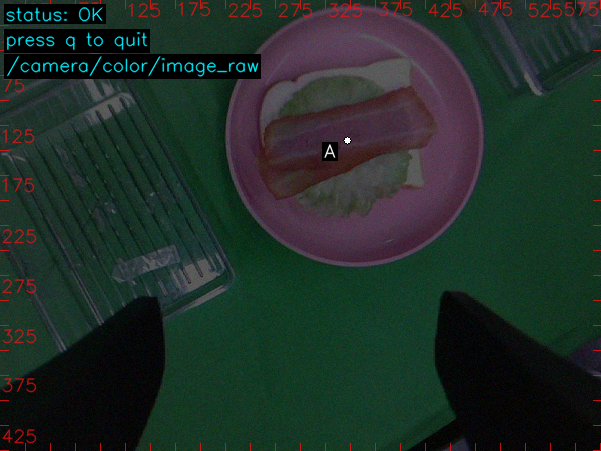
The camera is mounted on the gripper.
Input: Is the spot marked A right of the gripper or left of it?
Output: Pretty sure it's right.
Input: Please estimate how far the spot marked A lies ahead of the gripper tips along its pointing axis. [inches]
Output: Still 10.4 inches.
